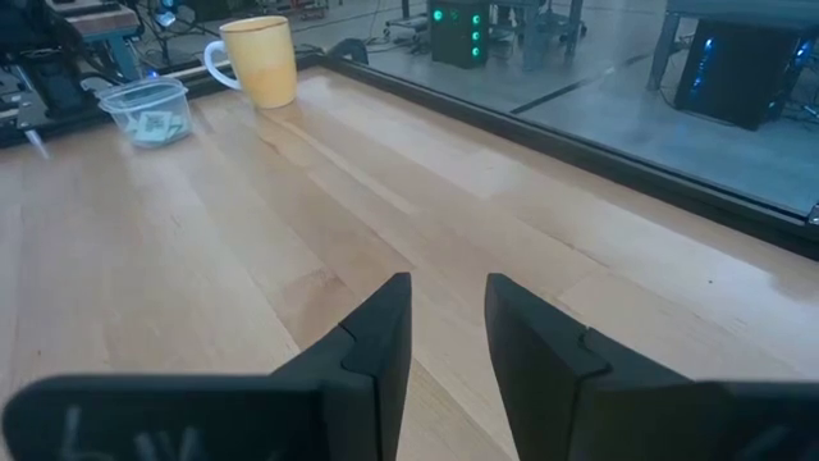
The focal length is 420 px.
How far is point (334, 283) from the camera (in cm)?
29.0
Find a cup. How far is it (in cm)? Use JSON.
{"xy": [257, 44], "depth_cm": 51.4}
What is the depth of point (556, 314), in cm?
8.1
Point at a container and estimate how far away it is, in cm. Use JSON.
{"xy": [146, 104], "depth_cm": 46.6}
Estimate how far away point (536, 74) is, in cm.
317.5
